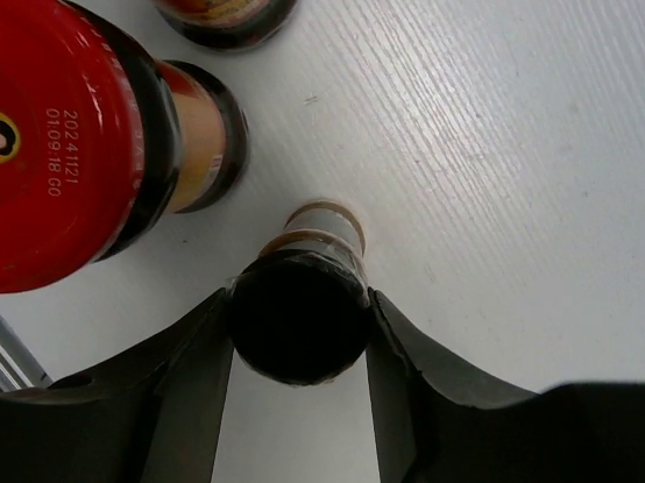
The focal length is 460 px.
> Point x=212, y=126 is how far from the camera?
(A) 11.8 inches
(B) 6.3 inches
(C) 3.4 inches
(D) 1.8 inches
(B)
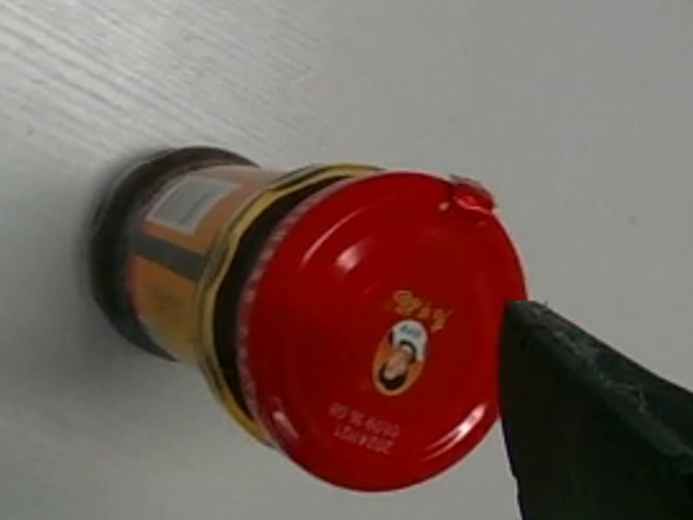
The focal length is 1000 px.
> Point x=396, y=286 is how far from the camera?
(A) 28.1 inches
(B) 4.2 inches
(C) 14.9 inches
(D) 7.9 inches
(D)
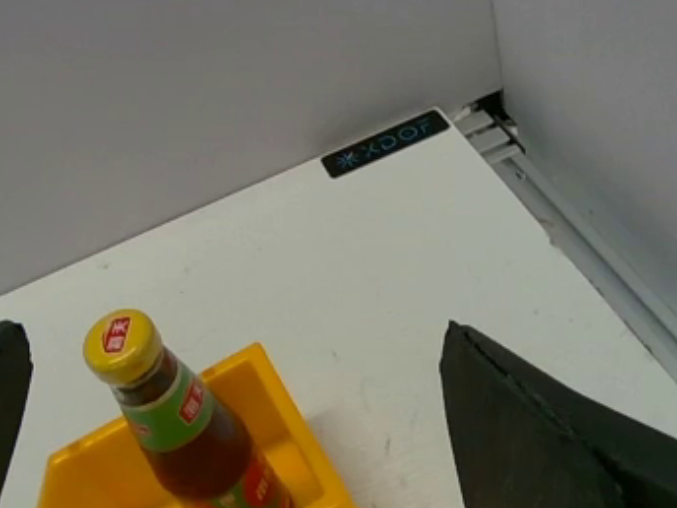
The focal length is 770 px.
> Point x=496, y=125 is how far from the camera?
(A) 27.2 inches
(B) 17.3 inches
(A)
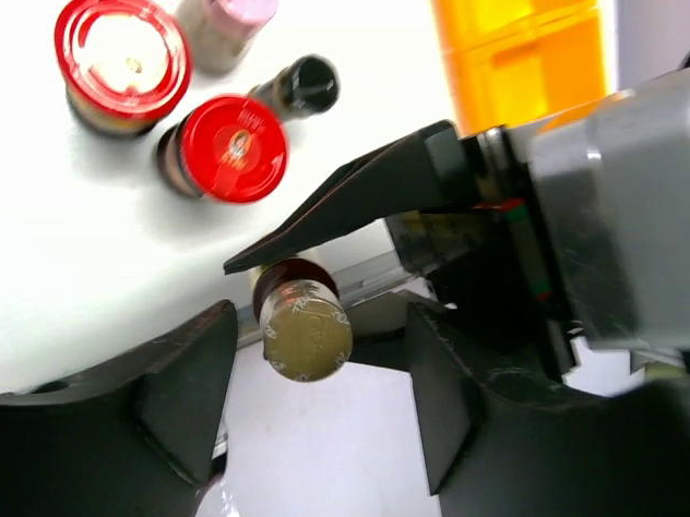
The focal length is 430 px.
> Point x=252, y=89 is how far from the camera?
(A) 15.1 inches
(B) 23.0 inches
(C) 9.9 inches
(A)
